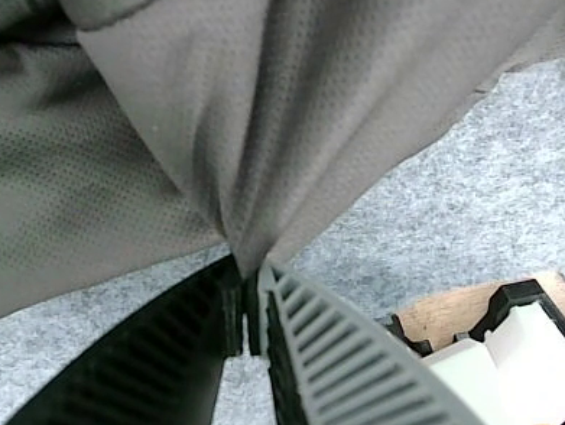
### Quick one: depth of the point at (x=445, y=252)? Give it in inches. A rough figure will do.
About 9 inches.

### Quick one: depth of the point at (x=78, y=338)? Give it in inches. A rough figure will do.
About 9 inches.

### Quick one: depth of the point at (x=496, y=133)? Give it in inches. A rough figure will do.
About 7 inches.

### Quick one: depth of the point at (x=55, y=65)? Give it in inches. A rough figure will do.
About 6 inches.

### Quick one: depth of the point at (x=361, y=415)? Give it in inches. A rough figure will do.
About 3 inches.

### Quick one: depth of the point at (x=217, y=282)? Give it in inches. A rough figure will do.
About 5 inches.

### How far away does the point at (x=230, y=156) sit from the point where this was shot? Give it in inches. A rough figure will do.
5 inches or so.

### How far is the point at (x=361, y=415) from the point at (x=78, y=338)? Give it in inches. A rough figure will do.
About 6 inches apart.

